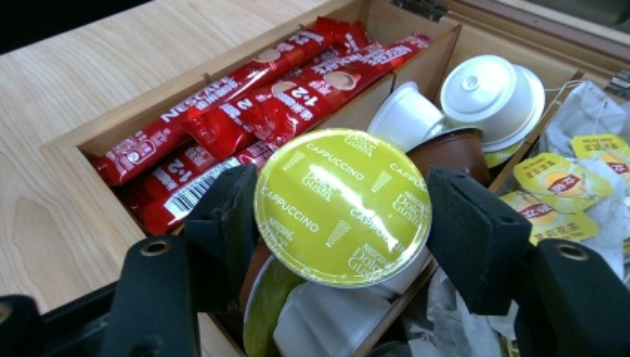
Edge to edge, the lid at pixel (342, 203) spans 4.6 cm.
